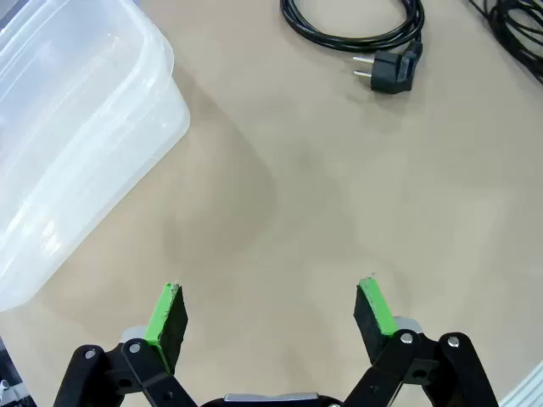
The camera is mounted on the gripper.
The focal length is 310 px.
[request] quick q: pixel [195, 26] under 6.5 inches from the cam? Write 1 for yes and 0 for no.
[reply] 0
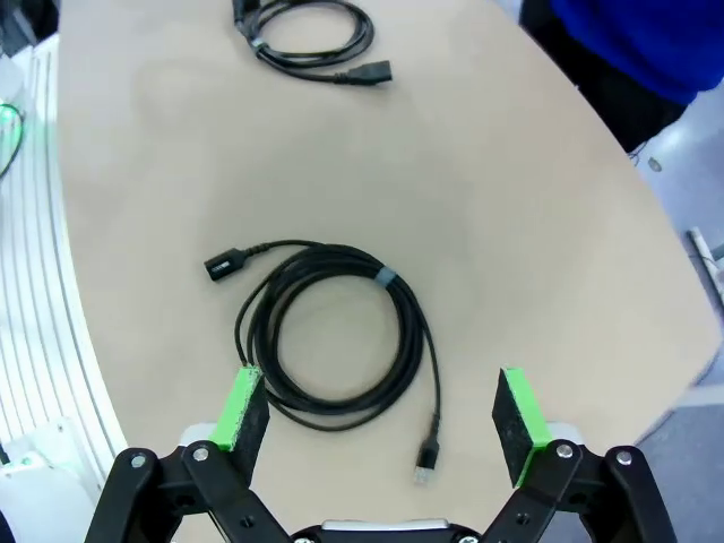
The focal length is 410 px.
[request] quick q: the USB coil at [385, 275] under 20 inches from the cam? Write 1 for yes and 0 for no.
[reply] 1
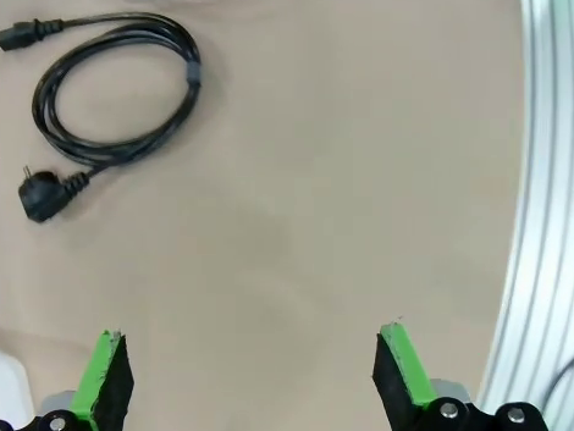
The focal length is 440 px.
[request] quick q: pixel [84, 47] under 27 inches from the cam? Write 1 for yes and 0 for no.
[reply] 1
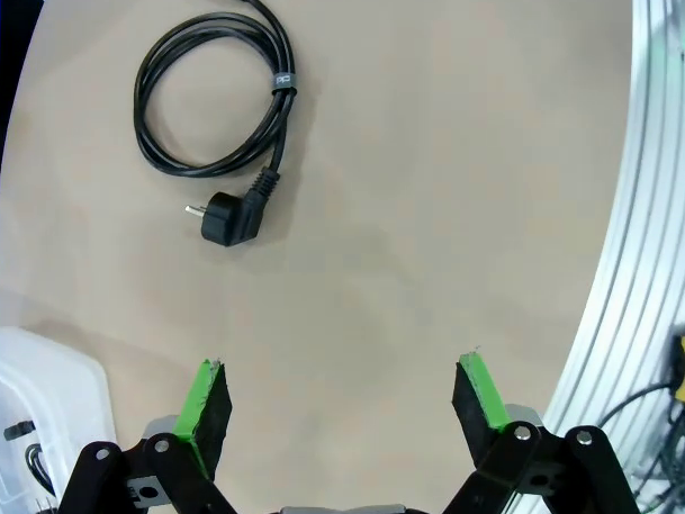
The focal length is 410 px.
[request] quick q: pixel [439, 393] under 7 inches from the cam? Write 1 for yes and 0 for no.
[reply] 0
